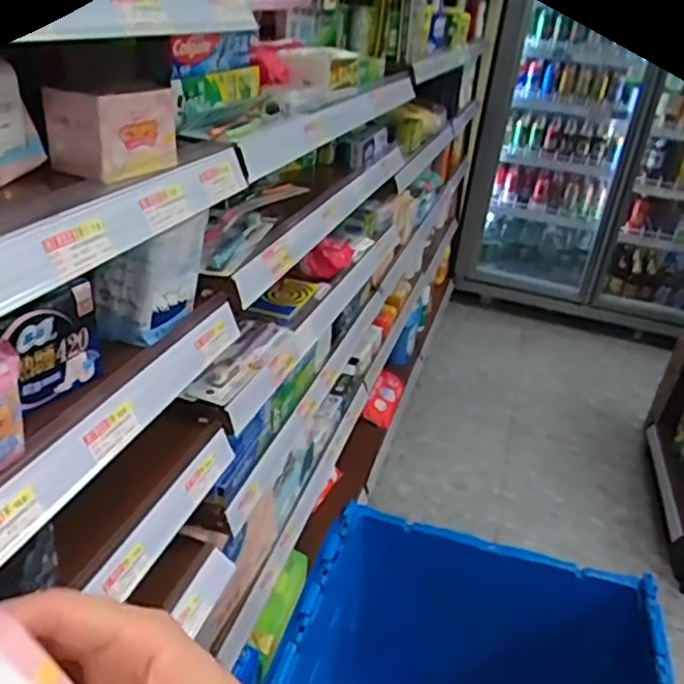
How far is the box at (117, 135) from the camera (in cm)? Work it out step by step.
Endpoints: (47, 135), (175, 135)
Physical size ≈ 10.5 cm
Apparent size = 175 − 47 = 128 px
Focal length ≈ 690 px
Depth = focal length × physical size / apparent size = 690 × 10.5 / 128 = 56.6 cm
